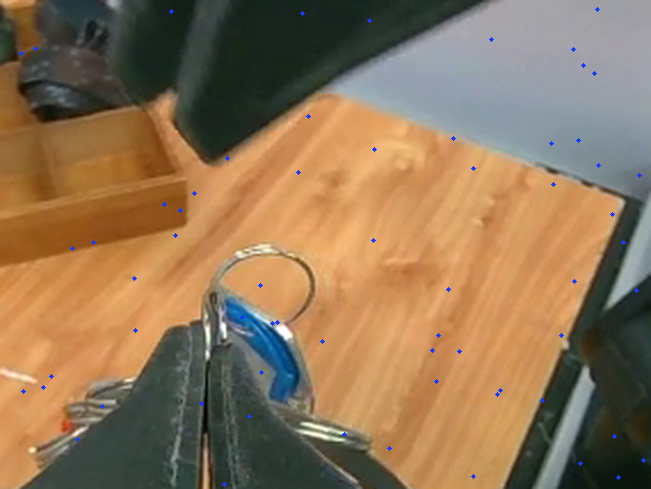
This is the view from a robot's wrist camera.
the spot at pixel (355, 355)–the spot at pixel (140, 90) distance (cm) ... 44.8
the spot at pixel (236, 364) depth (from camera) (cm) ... 12.8
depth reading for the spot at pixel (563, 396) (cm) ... 59.4
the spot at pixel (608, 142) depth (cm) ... 78.7
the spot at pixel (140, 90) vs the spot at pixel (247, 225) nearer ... spot at pixel (140, 90)
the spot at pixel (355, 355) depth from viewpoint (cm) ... 59.8
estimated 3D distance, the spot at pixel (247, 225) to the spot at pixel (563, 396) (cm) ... 24.9
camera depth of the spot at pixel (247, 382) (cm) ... 12.1
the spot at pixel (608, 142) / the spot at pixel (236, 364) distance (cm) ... 71.2
